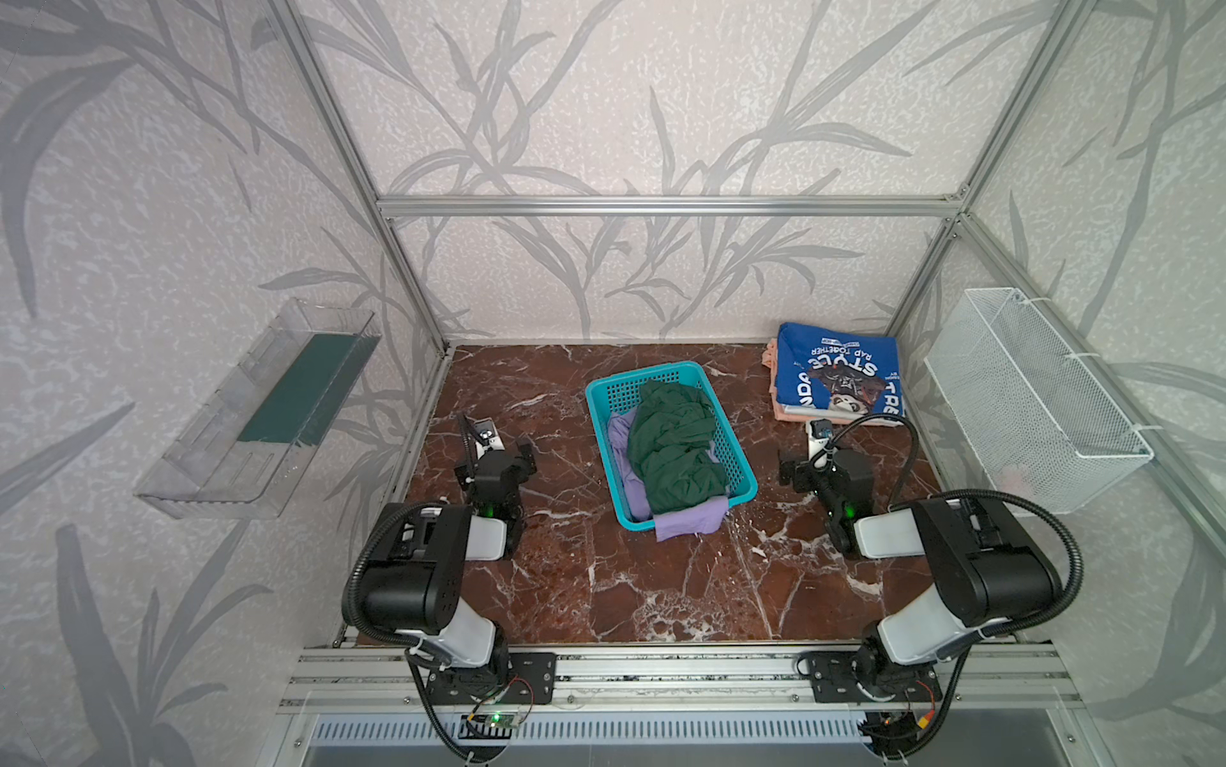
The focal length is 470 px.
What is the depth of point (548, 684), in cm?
74.1
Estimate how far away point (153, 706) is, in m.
0.55
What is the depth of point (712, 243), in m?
1.07
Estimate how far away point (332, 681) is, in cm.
75.9
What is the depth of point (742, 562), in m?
0.87
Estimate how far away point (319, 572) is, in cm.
82.3
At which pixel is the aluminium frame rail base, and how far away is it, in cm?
(380, 680), 75.9 cm
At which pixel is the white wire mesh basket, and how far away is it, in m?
(1036, 445), 0.791 m
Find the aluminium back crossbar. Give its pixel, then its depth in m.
(913, 206), 0.967 m
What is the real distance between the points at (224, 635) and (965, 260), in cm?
143.7
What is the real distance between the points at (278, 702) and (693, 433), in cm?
81.2
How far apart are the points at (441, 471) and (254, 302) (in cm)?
45.6
